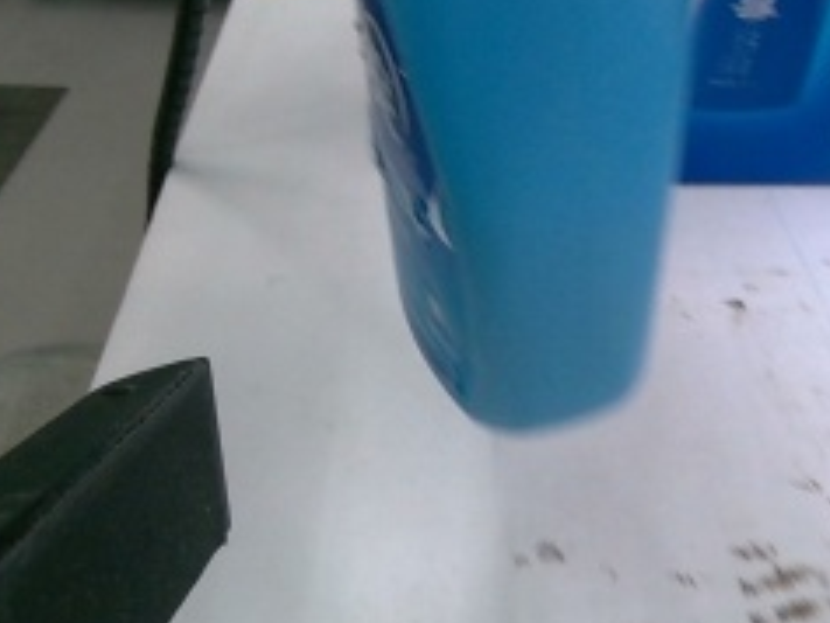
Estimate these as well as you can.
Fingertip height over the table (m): 0.142
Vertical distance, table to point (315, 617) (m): 0.000
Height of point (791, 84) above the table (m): 0.059
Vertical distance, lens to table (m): 0.229
